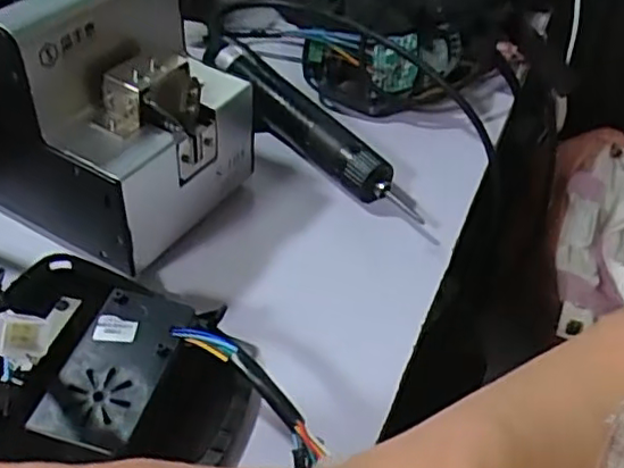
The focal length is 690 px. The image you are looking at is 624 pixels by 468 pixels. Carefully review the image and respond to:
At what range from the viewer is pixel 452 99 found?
0.57m

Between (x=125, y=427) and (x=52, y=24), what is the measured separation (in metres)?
0.21

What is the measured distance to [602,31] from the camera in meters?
0.79

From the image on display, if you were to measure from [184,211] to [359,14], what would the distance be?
351 mm

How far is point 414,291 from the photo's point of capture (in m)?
0.43

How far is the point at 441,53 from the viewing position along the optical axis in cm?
58.4

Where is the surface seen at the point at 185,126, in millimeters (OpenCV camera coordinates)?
(-76, -65, 419)

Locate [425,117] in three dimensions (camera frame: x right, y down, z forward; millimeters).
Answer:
(96, -98, 580)

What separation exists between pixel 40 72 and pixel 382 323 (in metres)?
0.24

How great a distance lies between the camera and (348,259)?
1.497ft

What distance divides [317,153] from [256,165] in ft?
0.15

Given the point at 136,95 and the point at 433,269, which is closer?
the point at 136,95

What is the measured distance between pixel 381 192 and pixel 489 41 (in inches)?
9.06

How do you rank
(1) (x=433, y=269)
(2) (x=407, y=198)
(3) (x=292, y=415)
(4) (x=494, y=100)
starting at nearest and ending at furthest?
(3) (x=292, y=415) < (1) (x=433, y=269) < (2) (x=407, y=198) < (4) (x=494, y=100)

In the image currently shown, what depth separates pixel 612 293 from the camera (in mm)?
744

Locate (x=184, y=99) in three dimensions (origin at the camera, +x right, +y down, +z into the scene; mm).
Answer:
(-76, -80, 415)

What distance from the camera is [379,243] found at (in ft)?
1.54

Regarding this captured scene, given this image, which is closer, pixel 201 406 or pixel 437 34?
pixel 201 406

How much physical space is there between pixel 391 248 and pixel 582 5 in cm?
43.4

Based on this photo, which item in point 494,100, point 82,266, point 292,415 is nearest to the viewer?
point 292,415

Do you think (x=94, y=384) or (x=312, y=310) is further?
(x=312, y=310)

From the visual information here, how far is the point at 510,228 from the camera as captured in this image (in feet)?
2.48

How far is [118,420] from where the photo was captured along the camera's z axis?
0.32m
